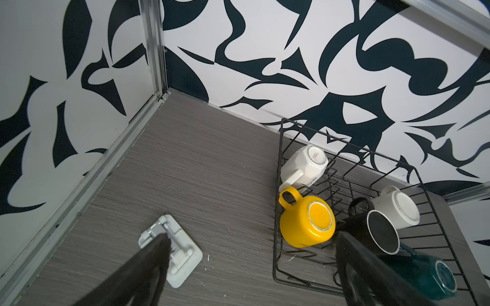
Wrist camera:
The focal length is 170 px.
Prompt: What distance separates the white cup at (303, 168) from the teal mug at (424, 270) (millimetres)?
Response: about 290 mm

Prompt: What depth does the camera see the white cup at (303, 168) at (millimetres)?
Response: about 380 mm

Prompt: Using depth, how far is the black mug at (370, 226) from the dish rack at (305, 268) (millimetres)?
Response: about 164 mm

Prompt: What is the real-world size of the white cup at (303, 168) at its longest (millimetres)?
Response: about 133 mm

